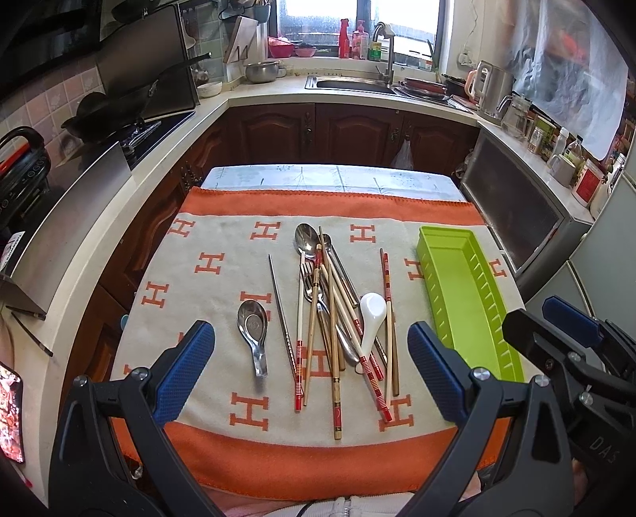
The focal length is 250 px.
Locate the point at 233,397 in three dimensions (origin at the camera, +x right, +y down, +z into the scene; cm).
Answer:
(-9.0, 17.1, 23.5)

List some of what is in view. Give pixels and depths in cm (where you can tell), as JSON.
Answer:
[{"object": "wok", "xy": [115, 115]}, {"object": "metal cabinet", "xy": [520, 215], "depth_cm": 59.0}, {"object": "empty lime-green tray", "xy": [469, 294], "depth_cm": 32.7}, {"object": "white ceramic spoon", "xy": [372, 318], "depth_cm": 29.0}, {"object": "thin metal chopstick", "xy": [280, 306], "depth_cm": 31.8}, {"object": "sink", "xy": [349, 84], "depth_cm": 94.1}]

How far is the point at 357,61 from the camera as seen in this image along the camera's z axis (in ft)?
3.369

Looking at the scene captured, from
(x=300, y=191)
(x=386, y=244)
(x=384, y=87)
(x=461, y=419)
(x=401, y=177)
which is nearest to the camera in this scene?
(x=461, y=419)

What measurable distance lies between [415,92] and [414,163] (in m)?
0.349

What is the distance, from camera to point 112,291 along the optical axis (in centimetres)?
31.8

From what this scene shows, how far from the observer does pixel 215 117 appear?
2.215ft

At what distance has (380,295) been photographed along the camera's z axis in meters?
0.332

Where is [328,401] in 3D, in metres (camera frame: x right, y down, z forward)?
(0.019, 0.171, 0.237)

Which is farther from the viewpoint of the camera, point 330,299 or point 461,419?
point 330,299

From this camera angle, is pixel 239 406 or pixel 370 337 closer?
pixel 239 406

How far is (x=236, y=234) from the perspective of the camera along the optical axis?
40.5 centimetres

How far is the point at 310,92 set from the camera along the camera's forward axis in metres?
0.757

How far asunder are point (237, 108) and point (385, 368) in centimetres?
93.6

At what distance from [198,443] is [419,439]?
0.252m

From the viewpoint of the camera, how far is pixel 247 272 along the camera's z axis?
356 mm

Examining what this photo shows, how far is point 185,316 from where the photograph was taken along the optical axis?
30.1cm

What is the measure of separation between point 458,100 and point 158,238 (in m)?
1.411
